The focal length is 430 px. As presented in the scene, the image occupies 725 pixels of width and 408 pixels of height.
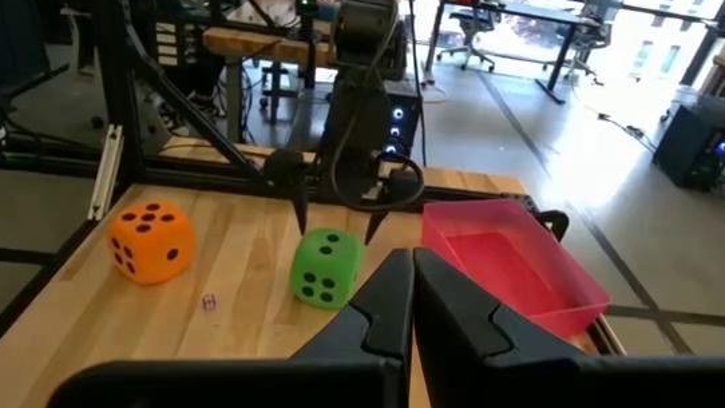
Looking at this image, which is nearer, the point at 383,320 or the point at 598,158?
the point at 383,320

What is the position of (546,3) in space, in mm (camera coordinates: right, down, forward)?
(1955, -2128, 4493)

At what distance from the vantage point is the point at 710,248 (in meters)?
2.412

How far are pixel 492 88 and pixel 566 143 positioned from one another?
124.2cm

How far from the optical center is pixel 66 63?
3.223 m

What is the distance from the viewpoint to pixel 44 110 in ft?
8.621

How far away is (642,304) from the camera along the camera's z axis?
1.944 m

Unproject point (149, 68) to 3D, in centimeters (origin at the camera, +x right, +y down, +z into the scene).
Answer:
(-32.0, -20.3, 65.9)

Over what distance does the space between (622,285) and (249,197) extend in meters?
1.961

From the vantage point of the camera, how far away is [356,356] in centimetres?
5.8

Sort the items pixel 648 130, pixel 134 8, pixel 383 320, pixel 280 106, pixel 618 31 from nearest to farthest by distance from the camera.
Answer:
pixel 383 320, pixel 134 8, pixel 280 106, pixel 648 130, pixel 618 31

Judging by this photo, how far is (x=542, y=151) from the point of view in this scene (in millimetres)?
3244

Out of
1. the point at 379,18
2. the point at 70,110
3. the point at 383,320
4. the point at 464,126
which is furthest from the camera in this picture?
the point at 464,126

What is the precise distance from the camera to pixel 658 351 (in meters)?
1.713

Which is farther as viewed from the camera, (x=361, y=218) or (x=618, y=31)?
(x=618, y=31)

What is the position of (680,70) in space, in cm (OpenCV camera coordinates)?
(345.3, -145.1, 454.0)

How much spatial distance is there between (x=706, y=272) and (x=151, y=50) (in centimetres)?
286.2

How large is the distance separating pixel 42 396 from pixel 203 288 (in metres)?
0.197

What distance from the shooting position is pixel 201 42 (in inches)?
67.97

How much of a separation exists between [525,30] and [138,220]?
197.68 inches

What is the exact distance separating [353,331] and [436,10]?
4.777m

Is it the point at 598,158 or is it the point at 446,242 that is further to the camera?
the point at 598,158

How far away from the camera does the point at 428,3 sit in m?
4.403
